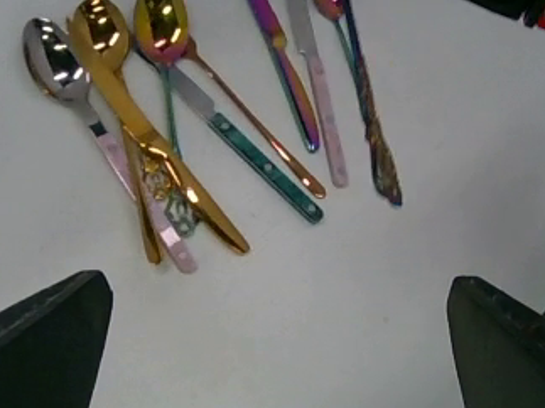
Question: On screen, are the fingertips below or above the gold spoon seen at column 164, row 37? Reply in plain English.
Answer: The fingertips appear below the gold spoon seen at column 164, row 37 in the picture.

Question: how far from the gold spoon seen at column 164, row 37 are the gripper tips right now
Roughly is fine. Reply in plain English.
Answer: The gap between the jaw tips and the gold spoon seen at column 164, row 37 is about 0.39 m.

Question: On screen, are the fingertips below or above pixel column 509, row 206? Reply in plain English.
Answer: The fingertips appear below pixel column 509, row 206 in the 2D image.

